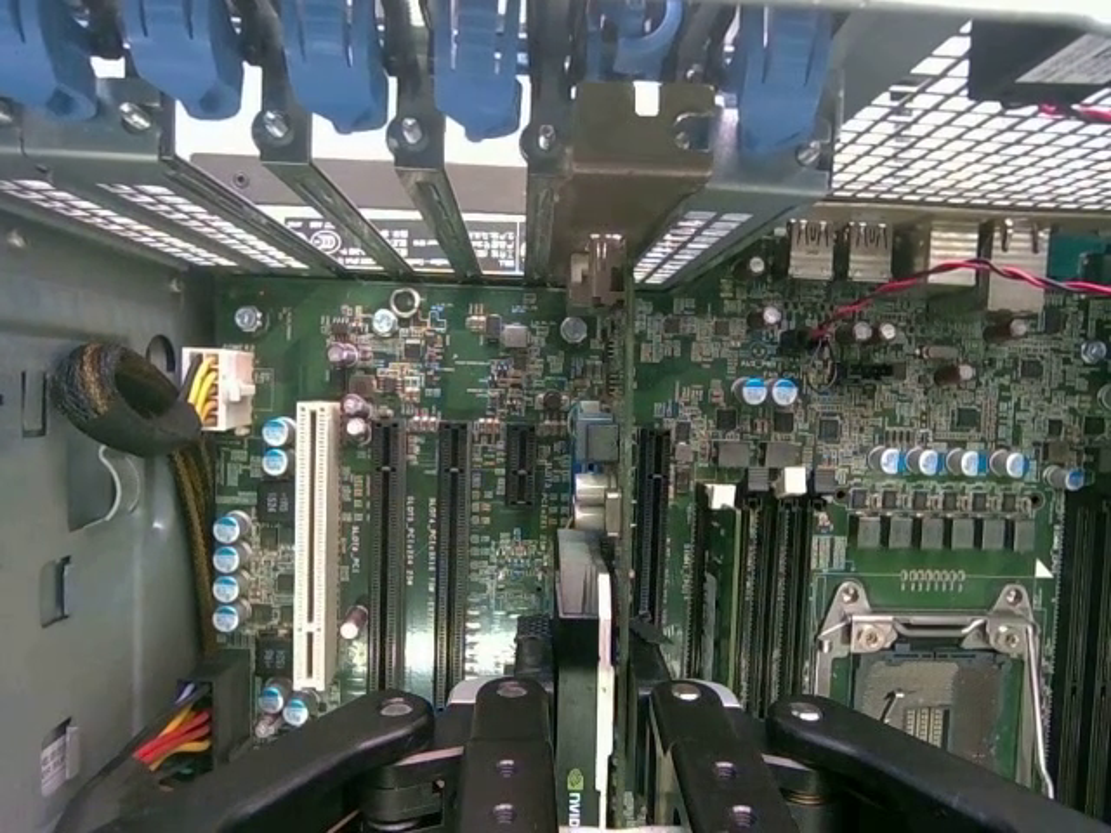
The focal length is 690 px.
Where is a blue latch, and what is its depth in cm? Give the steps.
Position in the image: (332, 59)
Opposite edges: (288, 70), (381, 57)
Size in the image = sqrt((381 - 288)**2 + (70 - 57)**2) = 94 px
Real size ~ 1.2 cm
Distance = focal length * real size / size in the image = 690 * 1.2 / 94 = 8.8 cm
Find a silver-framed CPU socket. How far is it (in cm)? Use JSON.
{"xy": [920, 667], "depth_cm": 22.2}
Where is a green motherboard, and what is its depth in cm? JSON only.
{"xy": [488, 347], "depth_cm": 21.4}
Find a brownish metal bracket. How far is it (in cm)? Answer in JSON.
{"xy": [611, 174], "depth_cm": 10.1}
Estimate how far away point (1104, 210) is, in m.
0.182
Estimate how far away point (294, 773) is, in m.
0.079
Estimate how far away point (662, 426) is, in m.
0.217
